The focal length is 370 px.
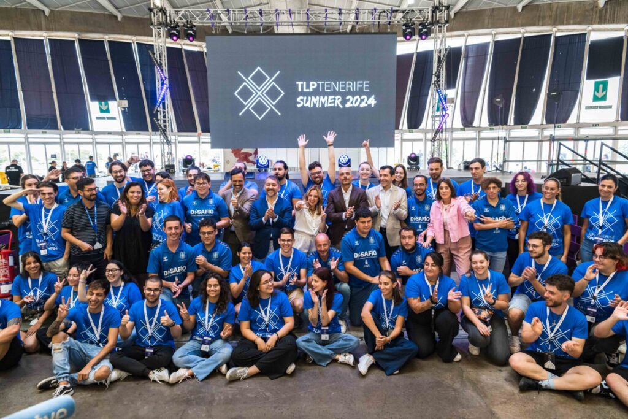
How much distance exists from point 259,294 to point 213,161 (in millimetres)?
16321

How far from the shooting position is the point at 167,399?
2.82m

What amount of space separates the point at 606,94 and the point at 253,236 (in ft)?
50.6

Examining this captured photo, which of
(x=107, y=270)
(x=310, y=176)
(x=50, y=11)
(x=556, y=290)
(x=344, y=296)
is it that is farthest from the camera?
(x=50, y=11)

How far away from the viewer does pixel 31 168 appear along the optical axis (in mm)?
15289

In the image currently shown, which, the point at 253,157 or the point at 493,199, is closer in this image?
the point at 493,199

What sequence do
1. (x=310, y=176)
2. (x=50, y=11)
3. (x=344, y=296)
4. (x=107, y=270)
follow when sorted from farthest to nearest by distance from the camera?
(x=50, y=11) → (x=310, y=176) → (x=344, y=296) → (x=107, y=270)

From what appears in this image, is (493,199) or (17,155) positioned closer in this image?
(493,199)

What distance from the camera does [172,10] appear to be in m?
9.01

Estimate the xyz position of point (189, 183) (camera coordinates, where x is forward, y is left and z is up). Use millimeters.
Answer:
(4973, 1668, 354)

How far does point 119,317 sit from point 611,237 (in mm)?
4881

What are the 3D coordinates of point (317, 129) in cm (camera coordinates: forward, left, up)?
(770, -8, 167)

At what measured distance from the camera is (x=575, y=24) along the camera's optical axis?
13.6 meters

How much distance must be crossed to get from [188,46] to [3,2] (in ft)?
21.3

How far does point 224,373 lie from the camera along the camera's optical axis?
123 inches

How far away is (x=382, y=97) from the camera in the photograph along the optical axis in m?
7.57

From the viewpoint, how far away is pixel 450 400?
2771 millimetres

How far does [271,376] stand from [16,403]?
1.91 m

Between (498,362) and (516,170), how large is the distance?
46.7 feet

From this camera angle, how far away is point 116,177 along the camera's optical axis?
14.5ft

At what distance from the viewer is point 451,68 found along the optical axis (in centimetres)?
1531

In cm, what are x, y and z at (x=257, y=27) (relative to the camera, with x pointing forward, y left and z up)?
(1730, 265, 848)
